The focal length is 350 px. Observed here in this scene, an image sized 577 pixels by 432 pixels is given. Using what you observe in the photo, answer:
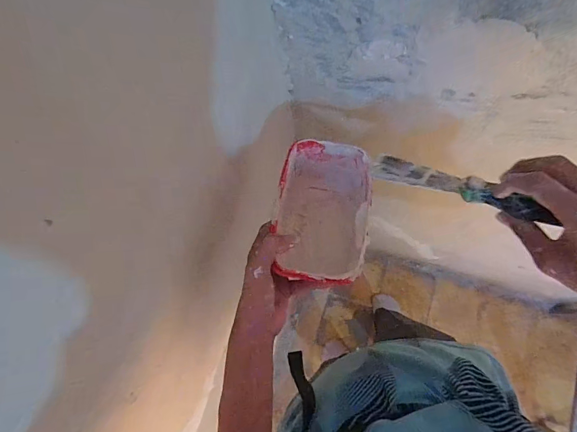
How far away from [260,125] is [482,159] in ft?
1.10

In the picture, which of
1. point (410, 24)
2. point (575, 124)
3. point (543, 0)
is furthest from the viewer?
point (575, 124)

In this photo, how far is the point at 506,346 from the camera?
1337 millimetres

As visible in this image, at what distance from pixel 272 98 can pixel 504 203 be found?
12.45 inches

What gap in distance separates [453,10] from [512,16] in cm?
5.1

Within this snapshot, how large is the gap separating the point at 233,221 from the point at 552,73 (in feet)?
1.29

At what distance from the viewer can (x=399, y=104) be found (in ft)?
1.54

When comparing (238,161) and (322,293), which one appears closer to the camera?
(238,161)

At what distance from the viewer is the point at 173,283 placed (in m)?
0.37

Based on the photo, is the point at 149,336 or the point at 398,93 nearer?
the point at 149,336

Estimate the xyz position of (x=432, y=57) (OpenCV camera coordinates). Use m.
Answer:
(0.157, -0.172, 0.367)

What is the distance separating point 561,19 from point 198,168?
1.163ft

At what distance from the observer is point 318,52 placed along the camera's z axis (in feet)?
1.40

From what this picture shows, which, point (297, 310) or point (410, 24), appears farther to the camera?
point (297, 310)

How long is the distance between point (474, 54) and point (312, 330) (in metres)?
1.24

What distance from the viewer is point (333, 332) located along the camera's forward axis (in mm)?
1396

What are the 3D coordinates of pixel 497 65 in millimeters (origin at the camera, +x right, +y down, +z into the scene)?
(218, -157, 347)

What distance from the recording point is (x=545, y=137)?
420 mm

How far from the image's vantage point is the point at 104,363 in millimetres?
292

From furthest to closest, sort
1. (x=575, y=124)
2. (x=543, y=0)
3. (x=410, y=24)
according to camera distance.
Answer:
(x=575, y=124)
(x=410, y=24)
(x=543, y=0)

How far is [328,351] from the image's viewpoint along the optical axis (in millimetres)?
1372

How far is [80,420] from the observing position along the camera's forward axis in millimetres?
282

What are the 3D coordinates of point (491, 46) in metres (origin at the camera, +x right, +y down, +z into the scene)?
(0.201, -0.169, 0.330)
